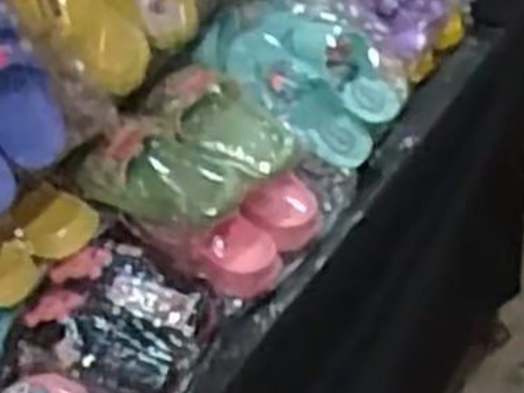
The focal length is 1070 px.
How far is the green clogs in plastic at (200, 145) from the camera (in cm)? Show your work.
Edges: (121, 214), (250, 93)
Actual size: about 17.0 cm
Apparent size = sqrt((250 - 121)^2 + (214 - 93)^2) = 177 px
Depth = focal length * actual size / apparent size = 1070 * 17.0 / 177 = 102.8 cm
